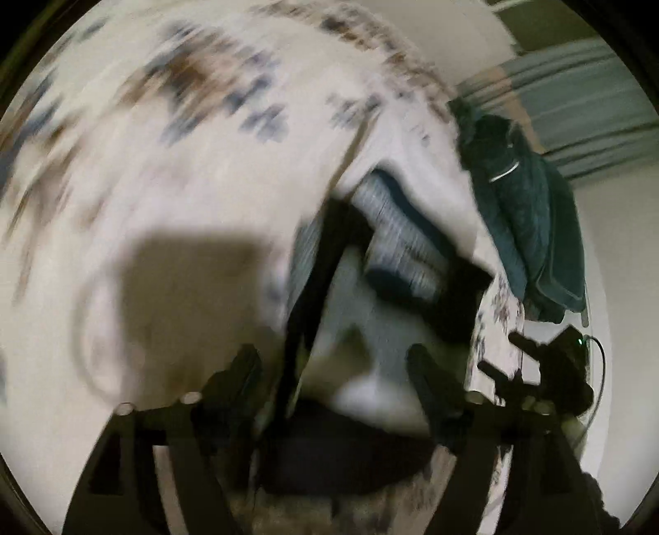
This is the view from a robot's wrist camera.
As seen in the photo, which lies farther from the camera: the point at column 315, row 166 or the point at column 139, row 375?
Of the point at column 315, row 166 and the point at column 139, row 375, the one with the larger depth is the point at column 315, row 166.
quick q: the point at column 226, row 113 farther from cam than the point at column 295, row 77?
No
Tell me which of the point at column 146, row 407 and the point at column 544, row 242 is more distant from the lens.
Looking at the point at column 146, row 407 and the point at column 544, row 242, the one further back is the point at column 544, row 242.
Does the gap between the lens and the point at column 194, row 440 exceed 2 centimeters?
Yes
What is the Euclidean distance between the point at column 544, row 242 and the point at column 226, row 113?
From the point at column 544, row 242 to the point at column 226, row 113 it is 87 centimeters.
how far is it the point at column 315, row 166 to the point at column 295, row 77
The real-world distance between the point at column 315, row 166 and the point at column 295, row 77 is approximately 15 centimeters.
